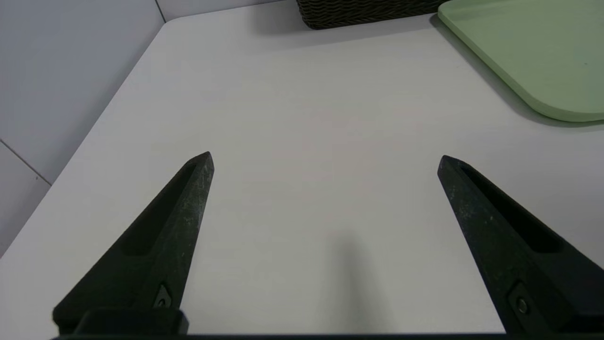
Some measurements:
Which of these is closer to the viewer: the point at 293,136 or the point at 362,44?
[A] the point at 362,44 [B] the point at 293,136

[B]

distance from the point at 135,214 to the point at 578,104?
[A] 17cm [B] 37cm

[B]

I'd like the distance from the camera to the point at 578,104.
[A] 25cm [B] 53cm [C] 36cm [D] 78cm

[A]

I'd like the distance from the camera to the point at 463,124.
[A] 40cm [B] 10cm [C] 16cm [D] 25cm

[D]

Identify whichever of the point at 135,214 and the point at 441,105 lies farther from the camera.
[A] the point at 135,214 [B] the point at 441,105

[B]

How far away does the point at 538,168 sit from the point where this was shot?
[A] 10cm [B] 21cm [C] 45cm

[B]

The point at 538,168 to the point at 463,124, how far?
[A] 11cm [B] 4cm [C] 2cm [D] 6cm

[D]

